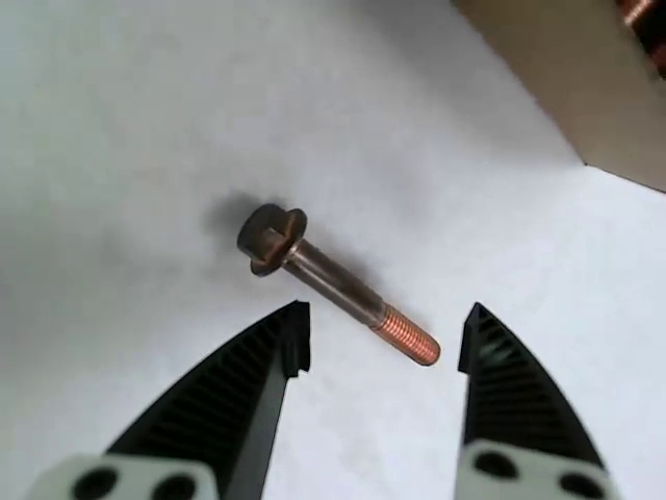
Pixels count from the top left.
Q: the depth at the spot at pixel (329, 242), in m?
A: About 0.142 metres.
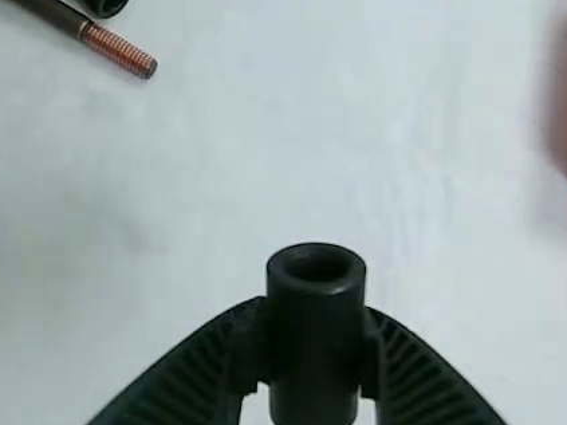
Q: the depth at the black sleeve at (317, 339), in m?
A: About 0.121 metres.
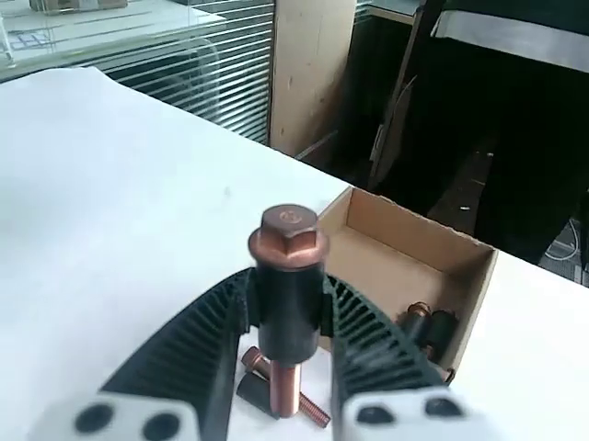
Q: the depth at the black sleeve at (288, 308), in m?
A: About 0.125 metres.
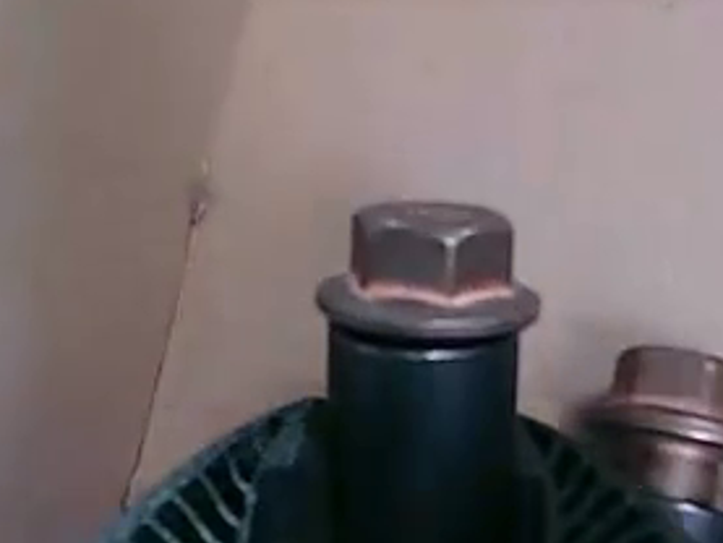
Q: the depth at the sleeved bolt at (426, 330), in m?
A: About 0.114 metres.
